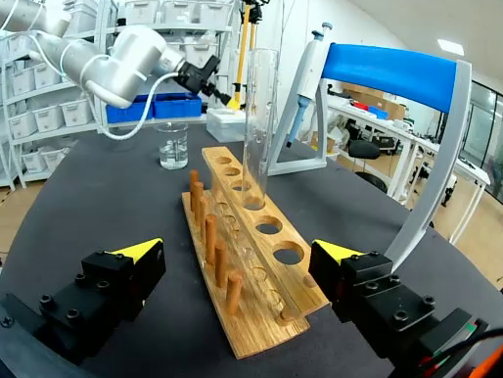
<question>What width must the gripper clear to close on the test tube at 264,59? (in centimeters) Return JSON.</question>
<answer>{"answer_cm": 1.9}</answer>
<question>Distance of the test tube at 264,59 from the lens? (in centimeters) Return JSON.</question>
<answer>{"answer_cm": 12.2}</answer>
